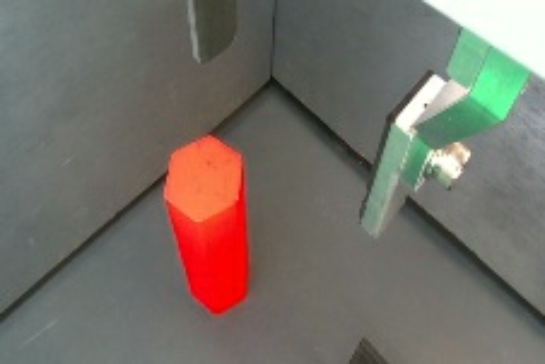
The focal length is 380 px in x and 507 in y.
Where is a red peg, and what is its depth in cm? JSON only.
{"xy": [203, 186], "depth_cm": 22.8}
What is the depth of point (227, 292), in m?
0.28
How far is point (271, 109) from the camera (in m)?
0.40
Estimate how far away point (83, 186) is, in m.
0.32
